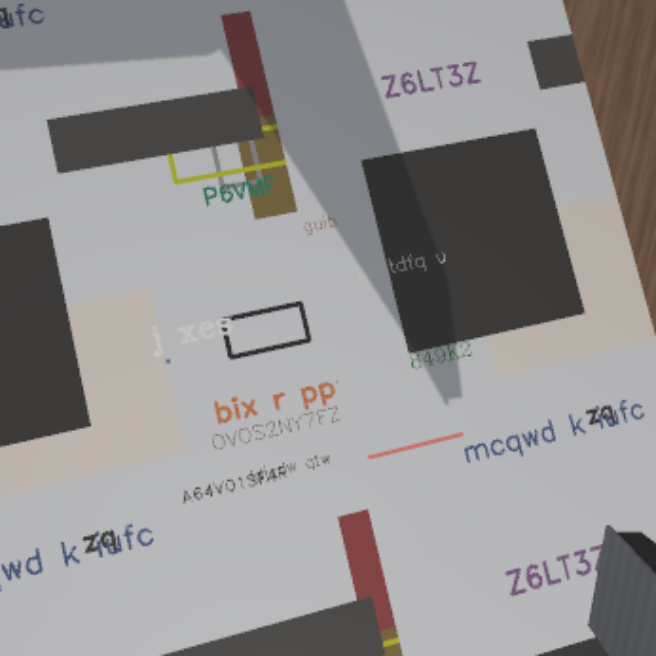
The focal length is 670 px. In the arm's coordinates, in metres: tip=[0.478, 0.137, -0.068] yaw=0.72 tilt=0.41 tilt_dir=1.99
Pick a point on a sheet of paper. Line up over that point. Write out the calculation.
Sheet of paper: pixel (143, 317)
Going straight down, the gripper lands at: (216, 535)
Error right in the picture ≈ -0.015 m
Error up in the picture ≈ 0.041 m
Picture right, in the arm's axes = (cos(yaw), sin(yaw)) = (cos(0.72), sin(0.72)) = (0.752, 0.659)
Picture up, in the arm's axes = (-sin(yaw), cos(yaw)) = (-0.659, 0.752)
Move = error right × picture right + error up × picture up = -0.015 × (0.752, 0.659) + 0.041 × (-0.659, 0.752) = (-0.038, 0.021) m
Target = tip + move = (0.478, 0.137) + (-0.038, 0.021) = (0.440, 0.158) m
Distance to move = √((-0.038)² + 0.021²) = 0.043 m
Lined up to begin with (within 0.02 m)? 0.043 ≥ 0.02, so no
